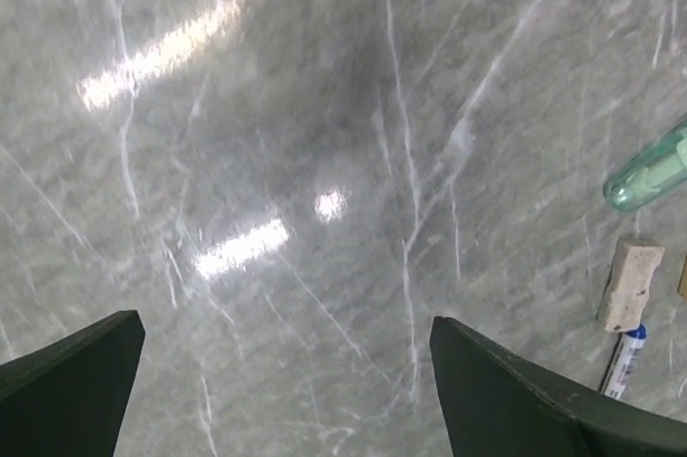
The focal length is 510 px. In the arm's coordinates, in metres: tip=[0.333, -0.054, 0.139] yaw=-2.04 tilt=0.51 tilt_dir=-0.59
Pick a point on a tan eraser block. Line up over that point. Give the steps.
Tan eraser block: at (639, 257)
Going straight down, the gripper lands at: (279, 208)
Gap right in the image ~ 0.199 m
Gap up in the image ~ -0.027 m
Image right, in the arm's axes = (cos(yaw), sin(yaw)) = (cos(-2.04), sin(-2.04)) = (-0.452, -0.892)
Image up, in the arm's axes = (-sin(yaw), cos(yaw)) = (0.892, -0.452)
Move = gap right * image right + gap up * image up = 0.199 * (-0.452, -0.892) + (-0.027) * (0.892, -0.452) = (-0.114, -0.165) m
Goal = tip + move = (0.333, -0.054) + (-0.114, -0.165) = (0.219, -0.219) m
Length of the move = sqrt((-0.114)**2 + (-0.165)**2) = 0.201 m
Lined up already (within 0.02 m)? 0.201 >= 0.02, so no
